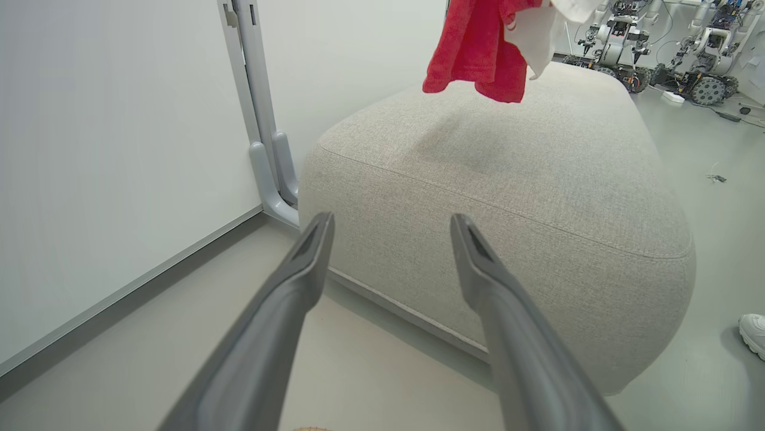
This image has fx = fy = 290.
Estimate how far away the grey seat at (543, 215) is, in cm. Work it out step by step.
True size ≈ 50.7 cm
Edges: (312, 147), (695, 261)
Apparent size = √((695 - 312)² + (261 - 147)²) = 400 px
Depth = focal length · true size / apparent size = 290 · 50.7 / 400 = 36.8 cm
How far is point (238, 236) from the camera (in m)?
0.749
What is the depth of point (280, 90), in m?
0.661
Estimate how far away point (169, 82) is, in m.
0.469
